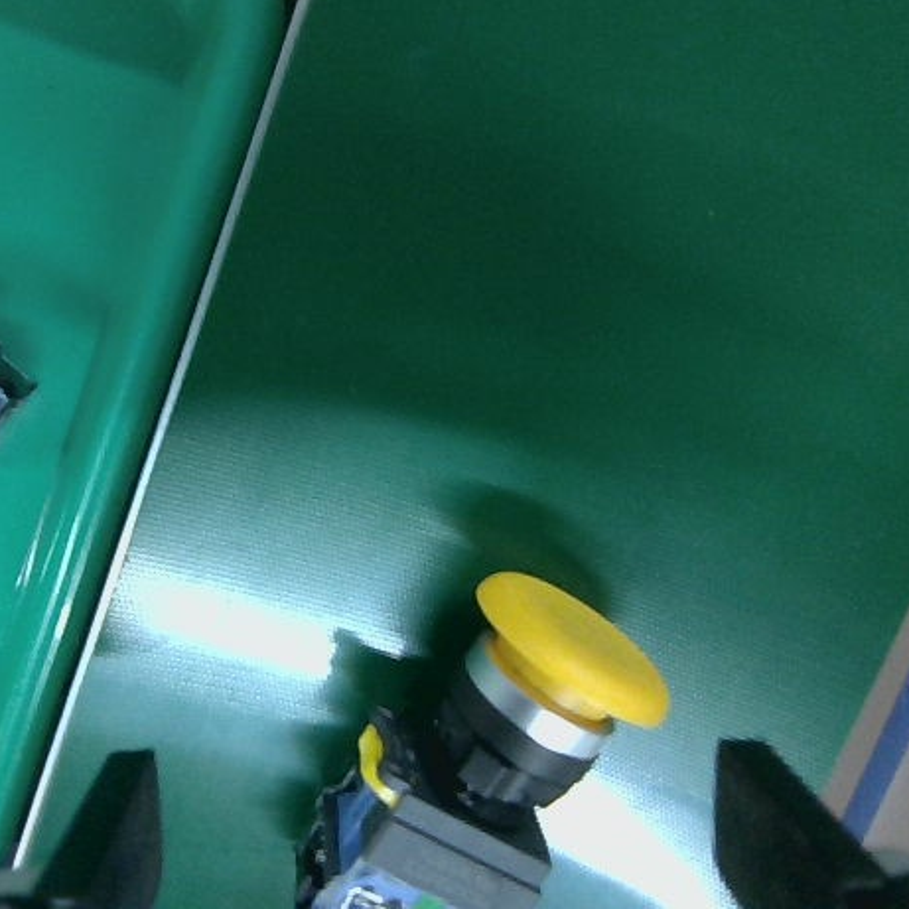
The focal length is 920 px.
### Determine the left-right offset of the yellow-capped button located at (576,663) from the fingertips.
Compared with the fingertips, the yellow-capped button located at (576,663) sits off to the side by 0.9 inches to the right.

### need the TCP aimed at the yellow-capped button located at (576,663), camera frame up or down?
In the gripper's camera frame, the direction toward the yellow-capped button located at (576,663) is up.

